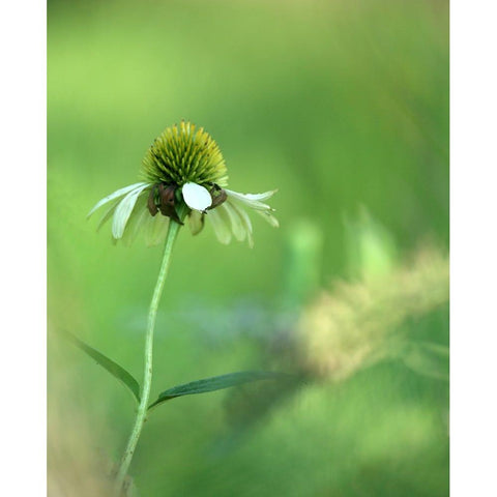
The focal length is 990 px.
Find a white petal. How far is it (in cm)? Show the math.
Location: (116, 196)
Opposite edges: (87, 215), (148, 183)
Size in the image = sqrt((148 - 87)**2 + (215 - 183)**2) = 69 px
True size ~ 2.7 cm
Depth = focal length * true size / size in the image = 990 * 2.7 / 69 = 38.7 cm
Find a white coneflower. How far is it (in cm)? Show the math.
Location: (181, 187)
Opposite edges: (92, 208), (274, 192)
Size in the image = sqrt((274 - 92)**2 + (208 - 192)**2) = 183 px
True size ~ 7.1 cm
Depth = focal length * true size / size in the image = 990 * 7.1 / 183 = 38.4 cm
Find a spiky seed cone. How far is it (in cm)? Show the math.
Location: (184, 157)
Opposite edges: (145, 155), (224, 161)
Size in the image = sqrt((224 - 145)**2 + (161 - 155)**2) = 79 px
True size ~ 3.1 cm
Depth = focal length * true size / size in the image = 990 * 3.1 / 79 = 38.8 cm
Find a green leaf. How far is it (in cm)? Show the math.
Location: (216, 384)
Opposite edges: (148, 406), (288, 375)
Size in the image = sqrt((288 - 148)**2 + (406 - 375)**2) = 143 px
True size ~ 5.6 cm
Depth = focal length * true size / size in the image = 990 * 5.6 / 143 = 38.8 cm
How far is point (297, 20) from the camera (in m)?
0.395
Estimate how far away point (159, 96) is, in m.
0.394
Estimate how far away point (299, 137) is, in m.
0.395
